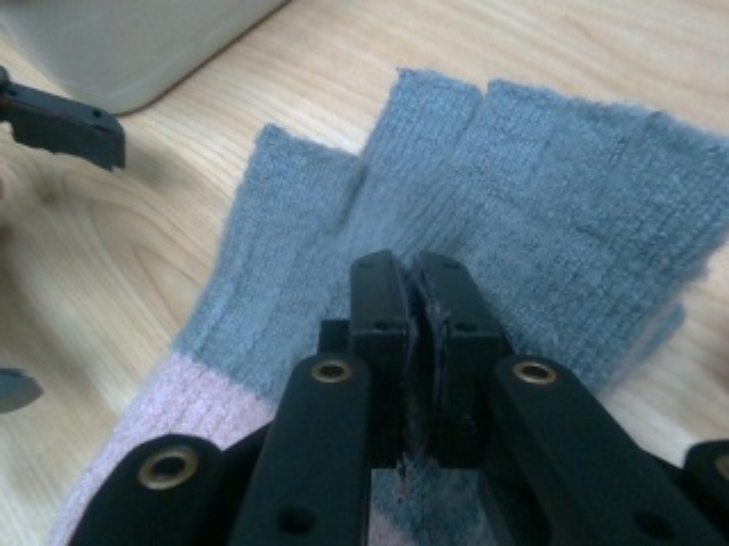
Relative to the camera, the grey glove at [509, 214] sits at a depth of 5 inches.
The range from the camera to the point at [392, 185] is 6 inches.
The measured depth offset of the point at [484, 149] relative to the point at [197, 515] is 4 inches.
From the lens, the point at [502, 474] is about 3 inches away.
